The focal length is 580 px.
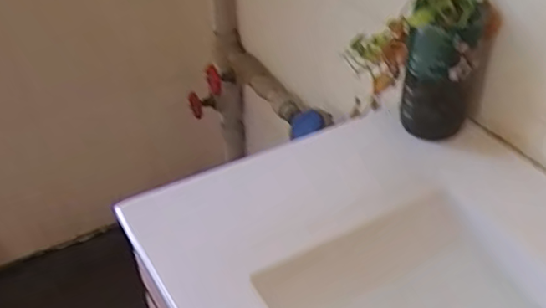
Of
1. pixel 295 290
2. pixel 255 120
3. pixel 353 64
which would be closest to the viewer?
pixel 295 290

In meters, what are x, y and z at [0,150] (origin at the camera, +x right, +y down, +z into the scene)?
(-0.595, -0.006, 1.350)

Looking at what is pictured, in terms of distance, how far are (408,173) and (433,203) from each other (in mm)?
52

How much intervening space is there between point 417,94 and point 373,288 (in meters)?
0.25

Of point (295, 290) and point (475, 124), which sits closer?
point (295, 290)

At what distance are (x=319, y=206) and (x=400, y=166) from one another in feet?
0.39

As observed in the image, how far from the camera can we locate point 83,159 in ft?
4.82

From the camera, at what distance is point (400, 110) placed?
76.0 centimetres

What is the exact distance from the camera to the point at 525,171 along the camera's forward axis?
672 millimetres

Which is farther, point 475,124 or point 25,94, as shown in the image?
point 25,94

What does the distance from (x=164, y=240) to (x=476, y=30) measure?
0.42 metres

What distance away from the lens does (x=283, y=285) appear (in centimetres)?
59.5

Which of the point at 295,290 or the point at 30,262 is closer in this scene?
the point at 295,290

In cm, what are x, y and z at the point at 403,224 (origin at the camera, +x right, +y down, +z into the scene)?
(14.6, 7.8, 62.9)

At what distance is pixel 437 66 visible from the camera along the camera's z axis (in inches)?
26.25

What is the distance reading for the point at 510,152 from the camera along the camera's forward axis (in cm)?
70.5

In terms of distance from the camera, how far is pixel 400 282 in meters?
0.60

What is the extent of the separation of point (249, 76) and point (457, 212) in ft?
2.33

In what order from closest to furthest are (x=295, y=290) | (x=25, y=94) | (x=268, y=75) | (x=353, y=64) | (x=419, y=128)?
1. (x=295, y=290)
2. (x=419, y=128)
3. (x=353, y=64)
4. (x=268, y=75)
5. (x=25, y=94)

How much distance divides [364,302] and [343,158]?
18.5 cm

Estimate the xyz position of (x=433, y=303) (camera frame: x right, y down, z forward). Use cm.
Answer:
(17.2, 15.9, 59.6)

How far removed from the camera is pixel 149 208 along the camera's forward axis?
0.67 meters

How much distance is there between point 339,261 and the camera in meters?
0.61
